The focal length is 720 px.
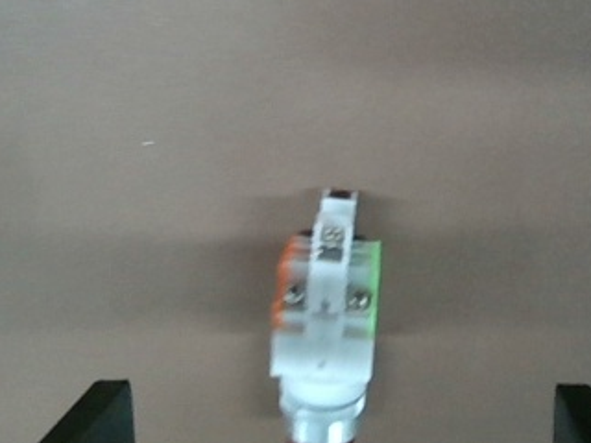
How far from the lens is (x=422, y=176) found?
0.235m

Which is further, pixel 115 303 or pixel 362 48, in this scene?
pixel 115 303

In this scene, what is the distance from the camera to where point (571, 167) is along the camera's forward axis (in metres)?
0.231

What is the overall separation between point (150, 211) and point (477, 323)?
0.392ft

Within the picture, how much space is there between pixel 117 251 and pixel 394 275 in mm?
94

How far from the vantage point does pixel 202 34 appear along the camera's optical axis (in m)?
0.223

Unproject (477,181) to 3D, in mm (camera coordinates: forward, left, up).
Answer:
(235, -61, 13)

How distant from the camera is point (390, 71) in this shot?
224 millimetres

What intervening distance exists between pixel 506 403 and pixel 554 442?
12.1 centimetres

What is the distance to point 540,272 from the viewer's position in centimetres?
24.5

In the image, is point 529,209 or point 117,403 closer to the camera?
point 117,403

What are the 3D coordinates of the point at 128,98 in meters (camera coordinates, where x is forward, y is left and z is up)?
(0.232, 0.052, 0.039)

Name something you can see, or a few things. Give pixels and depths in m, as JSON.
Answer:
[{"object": "red button", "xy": [325, 322], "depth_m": 0.215}]

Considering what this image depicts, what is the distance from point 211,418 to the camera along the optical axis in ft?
0.893

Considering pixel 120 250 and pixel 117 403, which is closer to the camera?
pixel 117 403

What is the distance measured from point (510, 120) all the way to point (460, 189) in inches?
1.11

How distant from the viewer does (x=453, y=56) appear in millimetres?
221

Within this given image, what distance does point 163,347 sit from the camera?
263mm
